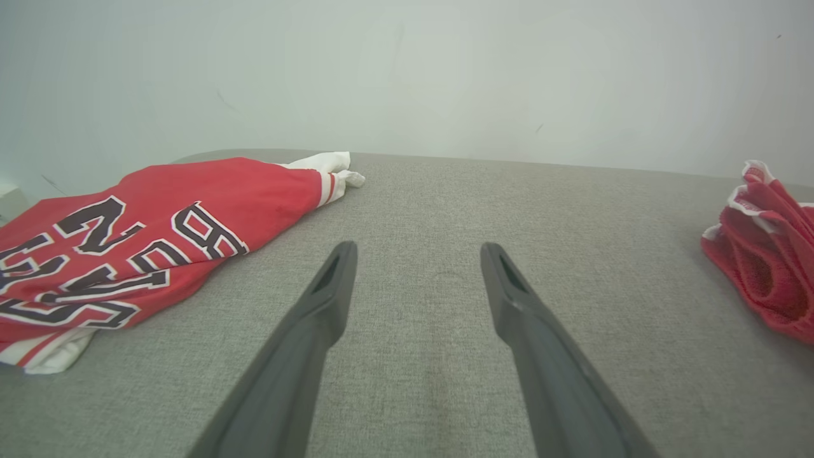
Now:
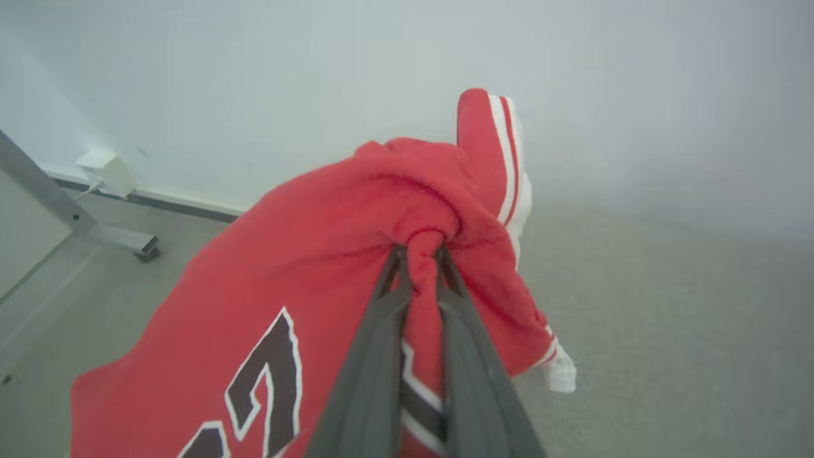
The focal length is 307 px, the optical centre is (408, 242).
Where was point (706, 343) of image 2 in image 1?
[456, 184]
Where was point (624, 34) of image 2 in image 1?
[423, 59]
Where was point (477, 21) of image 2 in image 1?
[334, 58]
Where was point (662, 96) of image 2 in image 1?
[460, 95]
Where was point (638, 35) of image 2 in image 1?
[431, 59]
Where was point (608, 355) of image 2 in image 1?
[395, 190]
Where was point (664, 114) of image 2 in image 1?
[466, 107]
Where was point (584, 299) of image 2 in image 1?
[388, 175]
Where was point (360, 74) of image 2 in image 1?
[262, 98]
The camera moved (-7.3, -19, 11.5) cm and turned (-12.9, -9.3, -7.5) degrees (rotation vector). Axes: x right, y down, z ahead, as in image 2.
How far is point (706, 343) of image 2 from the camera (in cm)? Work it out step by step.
In image 1: (456, 184)
Lens distortion: too large to triangulate
Estimated depth ≈ 18.7 cm
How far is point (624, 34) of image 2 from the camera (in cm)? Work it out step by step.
In image 1: (423, 59)
Lens distortion: too large to triangulate
Estimated depth ≈ 30.2 cm
